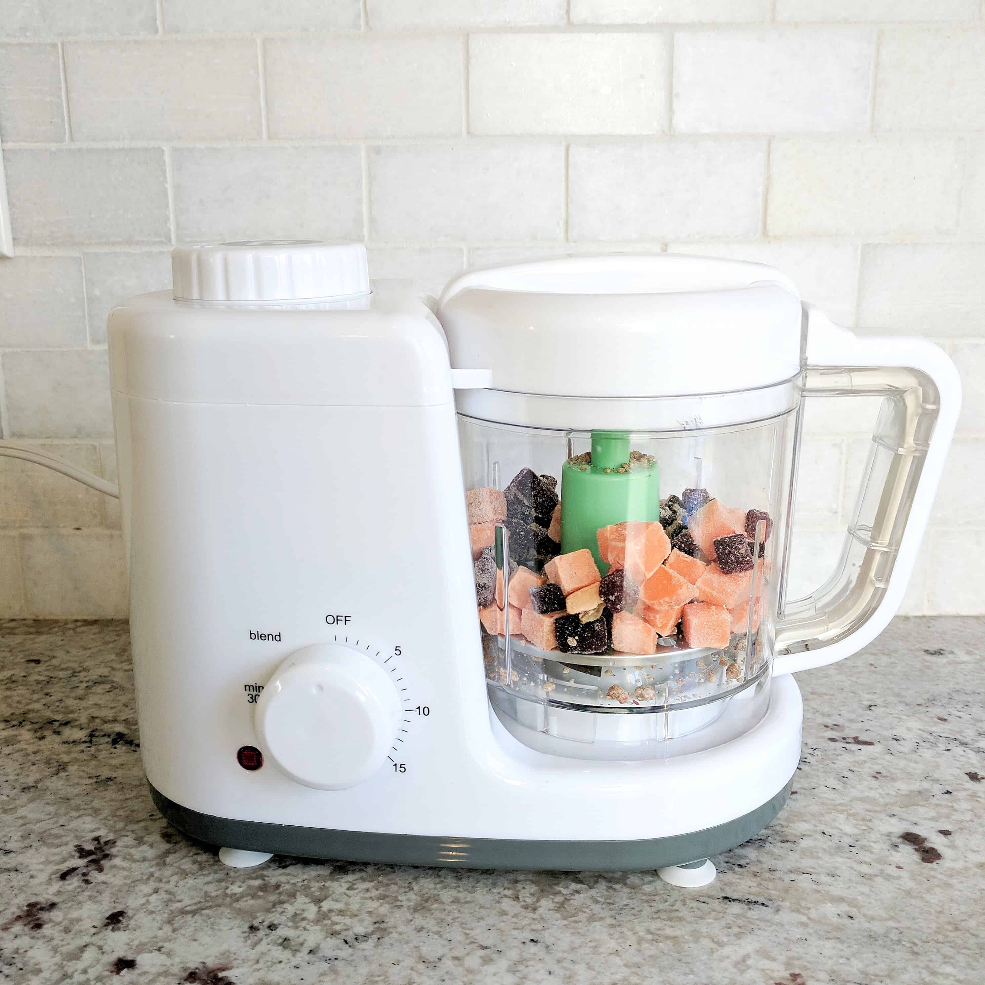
Check which is bigger: the white appliance lid at pixel (624, 325) or the ridged white cap at pixel (270, 271). Answer: the white appliance lid
Looking at this photo, what's the depth of the orange food cube at pixel (634, 547)? I need it in inches. Answer: 21.9 in
Width of the orange food cube at pixel (634, 547) greater than 2 in? Answer: no
Length of the straight line joining the pink food cube at pixel (715, 525) and the white appliance lid at pixel (624, 325)? I need it in inches. Answer: 3.8 in
Find the true width of the green blade assembly. I need it in inches. Answer: 1.5 in
The baby food maker: how wide? I need it in inches. Answer: 11.2 in
